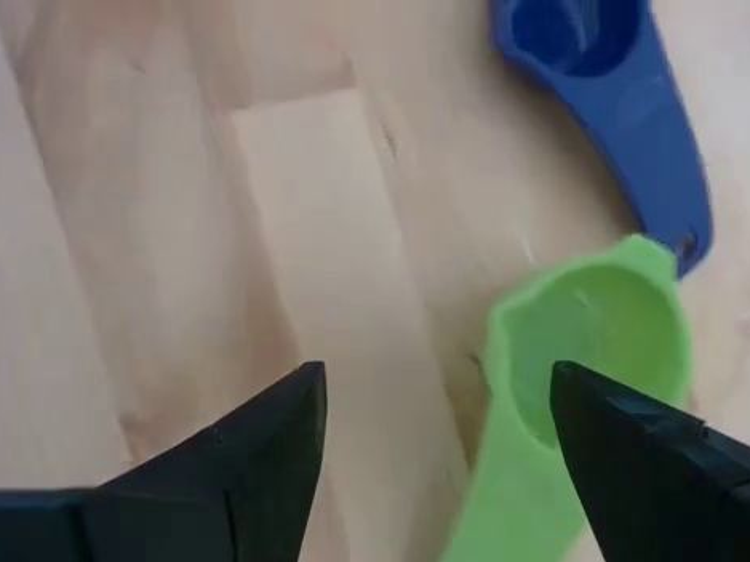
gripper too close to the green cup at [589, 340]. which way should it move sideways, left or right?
Left

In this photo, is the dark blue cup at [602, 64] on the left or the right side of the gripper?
Right

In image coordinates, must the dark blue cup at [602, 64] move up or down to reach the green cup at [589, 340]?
Down

